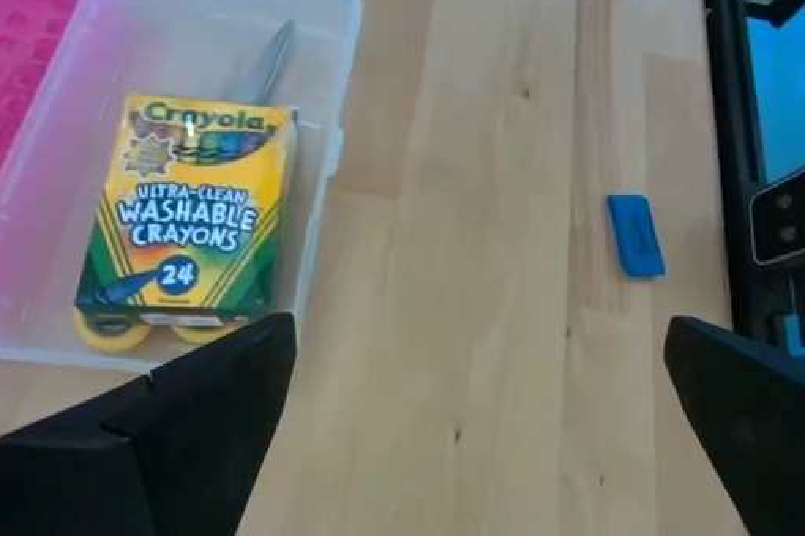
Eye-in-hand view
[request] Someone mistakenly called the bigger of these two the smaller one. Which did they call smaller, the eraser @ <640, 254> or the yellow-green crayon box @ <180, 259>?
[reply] the yellow-green crayon box
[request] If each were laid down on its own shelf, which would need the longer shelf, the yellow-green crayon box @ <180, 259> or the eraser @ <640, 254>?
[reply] the yellow-green crayon box
